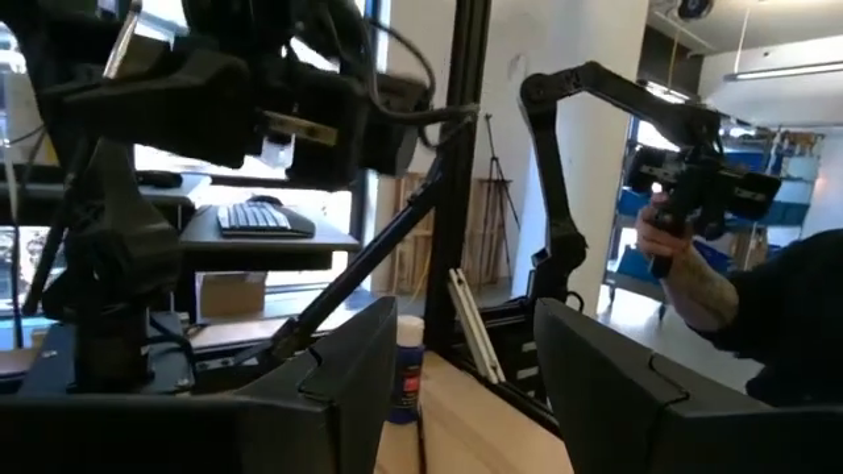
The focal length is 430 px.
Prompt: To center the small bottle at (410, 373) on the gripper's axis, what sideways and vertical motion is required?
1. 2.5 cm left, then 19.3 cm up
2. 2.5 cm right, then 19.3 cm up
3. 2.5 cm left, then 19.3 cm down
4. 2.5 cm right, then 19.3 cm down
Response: 3

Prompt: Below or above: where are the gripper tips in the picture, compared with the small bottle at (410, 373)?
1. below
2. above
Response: 2

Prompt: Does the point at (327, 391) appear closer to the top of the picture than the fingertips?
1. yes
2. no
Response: 2

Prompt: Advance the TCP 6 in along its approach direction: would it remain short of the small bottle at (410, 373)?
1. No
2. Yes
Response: 2

